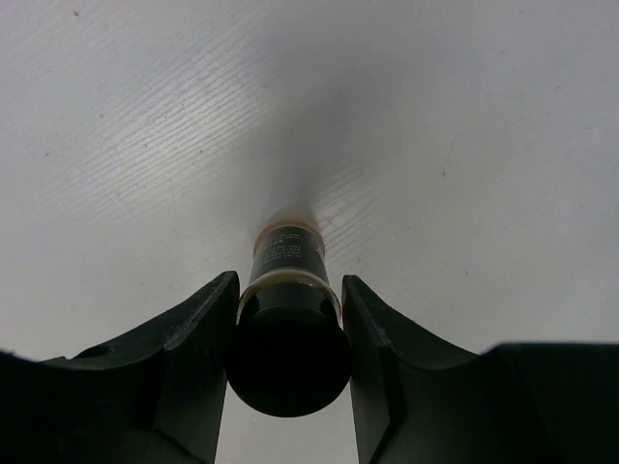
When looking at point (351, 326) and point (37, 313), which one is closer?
point (351, 326)

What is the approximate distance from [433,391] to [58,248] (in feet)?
0.74

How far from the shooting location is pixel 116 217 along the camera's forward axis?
0.681 feet

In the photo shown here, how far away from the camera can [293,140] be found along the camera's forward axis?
0.20 meters

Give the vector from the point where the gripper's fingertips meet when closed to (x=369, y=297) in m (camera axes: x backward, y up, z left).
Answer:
(0.035, -0.001, -0.025)

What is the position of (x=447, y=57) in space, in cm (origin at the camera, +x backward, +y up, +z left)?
(-19.2, 9.2, -7.2)

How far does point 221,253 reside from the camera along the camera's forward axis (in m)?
0.22

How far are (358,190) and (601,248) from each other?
6.57 inches

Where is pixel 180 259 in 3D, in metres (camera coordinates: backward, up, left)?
(-0.220, -0.013, 0.073)

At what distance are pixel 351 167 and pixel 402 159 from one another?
0.095ft

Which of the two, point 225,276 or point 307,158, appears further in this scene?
point 307,158

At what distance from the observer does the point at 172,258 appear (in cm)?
21.9

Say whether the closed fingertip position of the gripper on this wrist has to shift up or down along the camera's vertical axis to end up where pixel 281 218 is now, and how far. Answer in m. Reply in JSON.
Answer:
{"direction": "up", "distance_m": 0.028}

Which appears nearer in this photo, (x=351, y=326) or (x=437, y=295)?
(x=351, y=326)

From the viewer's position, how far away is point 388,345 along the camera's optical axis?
78 mm

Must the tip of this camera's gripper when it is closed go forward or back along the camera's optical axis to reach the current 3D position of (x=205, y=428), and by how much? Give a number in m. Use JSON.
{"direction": "back", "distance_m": 0.051}

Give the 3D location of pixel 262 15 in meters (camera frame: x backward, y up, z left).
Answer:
(-0.178, 0.106, 0.020)

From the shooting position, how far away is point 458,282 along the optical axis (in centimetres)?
24.2

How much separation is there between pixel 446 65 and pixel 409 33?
25mm

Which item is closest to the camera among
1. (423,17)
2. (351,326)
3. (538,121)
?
(351,326)

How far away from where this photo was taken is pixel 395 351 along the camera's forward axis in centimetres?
7.3

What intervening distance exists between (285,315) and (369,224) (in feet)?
0.40

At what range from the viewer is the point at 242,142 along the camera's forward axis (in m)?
0.20

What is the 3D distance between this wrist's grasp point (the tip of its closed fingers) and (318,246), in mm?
60

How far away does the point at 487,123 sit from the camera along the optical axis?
20.6 centimetres

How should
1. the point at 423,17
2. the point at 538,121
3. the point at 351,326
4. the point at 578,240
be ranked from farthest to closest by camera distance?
the point at 578,240
the point at 538,121
the point at 423,17
the point at 351,326

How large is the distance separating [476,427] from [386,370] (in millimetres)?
30
